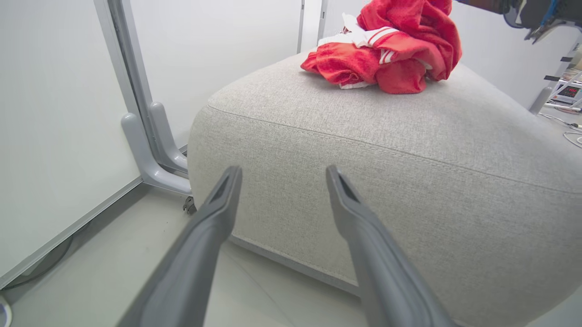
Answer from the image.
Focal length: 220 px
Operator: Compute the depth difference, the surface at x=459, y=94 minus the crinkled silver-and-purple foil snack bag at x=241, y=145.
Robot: There isn't a crinkled silver-and-purple foil snack bag in this view.
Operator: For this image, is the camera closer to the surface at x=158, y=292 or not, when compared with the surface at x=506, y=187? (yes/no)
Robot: Yes.
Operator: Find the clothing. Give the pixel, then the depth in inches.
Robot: x=390, y=50, 10.8 inches
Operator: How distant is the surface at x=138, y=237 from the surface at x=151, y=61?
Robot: ~16.4 inches.
